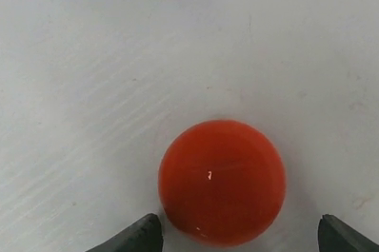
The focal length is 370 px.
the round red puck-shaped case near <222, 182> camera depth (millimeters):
137
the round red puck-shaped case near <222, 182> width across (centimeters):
4.9
